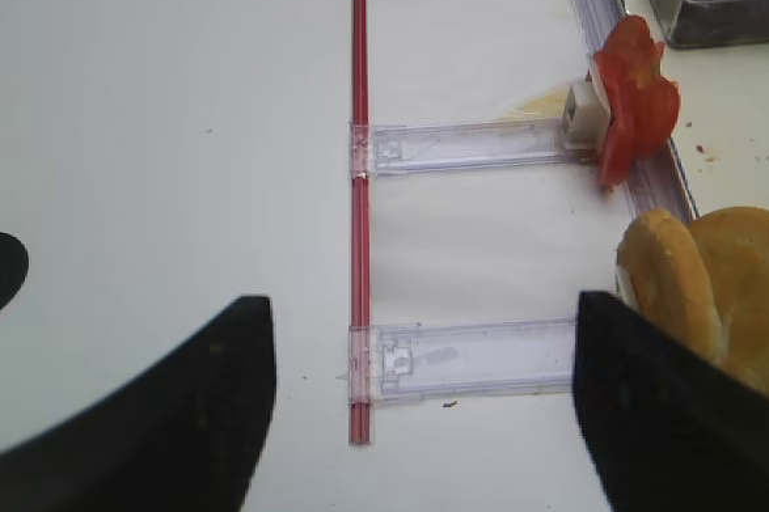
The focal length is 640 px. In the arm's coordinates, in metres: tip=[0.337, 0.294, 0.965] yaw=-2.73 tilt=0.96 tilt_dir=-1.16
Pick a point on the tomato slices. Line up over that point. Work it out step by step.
Tomato slices: pixel (633, 104)
Where the gripper would land: (420, 504)
Offset right in the picture ≈ 0.121 m
Offset up in the picture ≈ 0.194 m
Picture right, in the arm's axes = (cos(yaw), sin(yaw)) = (cos(-2.73), sin(-2.73)) = (-0.916, -0.400)
Picture up, in the arm's axes = (-sin(yaw), cos(yaw)) = (0.400, -0.916)
Move = offset right · picture right + offset up · picture up = 0.121 · (-0.916, -0.400) + 0.194 · (0.400, -0.916) = (-0.033, -0.226) m
Goal = tip + move = (0.337, 0.294) + (-0.033, -0.226) = (0.304, 0.068) m
Length of the move = √((-0.033)² + (-0.226)²) = 0.228 m
Lined up before the move (within 0.02 m)? 0.228 ≥ 0.02, so no
